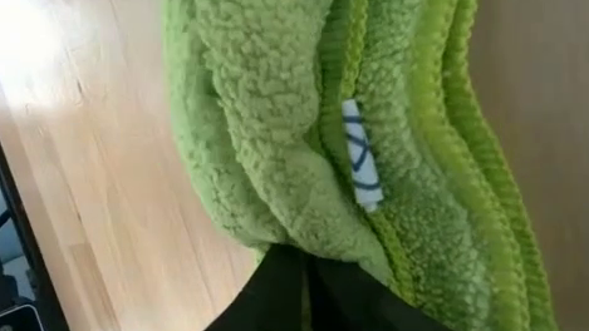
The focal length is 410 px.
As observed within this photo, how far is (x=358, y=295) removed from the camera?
0.071 metres

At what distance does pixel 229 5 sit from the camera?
78mm

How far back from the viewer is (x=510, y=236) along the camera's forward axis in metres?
0.086

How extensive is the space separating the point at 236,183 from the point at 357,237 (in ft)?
0.093

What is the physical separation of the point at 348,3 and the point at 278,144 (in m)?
0.032

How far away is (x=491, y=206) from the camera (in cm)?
8.5

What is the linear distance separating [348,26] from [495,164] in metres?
0.041

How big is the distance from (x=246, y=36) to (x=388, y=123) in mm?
34

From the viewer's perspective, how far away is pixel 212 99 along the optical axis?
0.285 ft

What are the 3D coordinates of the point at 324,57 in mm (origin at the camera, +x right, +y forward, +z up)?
(6, 90, 23)

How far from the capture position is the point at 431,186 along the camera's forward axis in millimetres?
88

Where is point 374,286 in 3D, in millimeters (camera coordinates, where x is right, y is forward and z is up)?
(14, 74, -22)

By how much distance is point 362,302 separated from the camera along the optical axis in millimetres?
68

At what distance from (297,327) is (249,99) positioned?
0.044 metres

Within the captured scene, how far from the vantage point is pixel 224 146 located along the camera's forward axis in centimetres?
8.9

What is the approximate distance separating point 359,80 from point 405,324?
50mm

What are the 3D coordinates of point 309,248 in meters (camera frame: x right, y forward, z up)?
(0.003, 0.086, -0.018)

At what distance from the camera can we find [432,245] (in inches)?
3.56
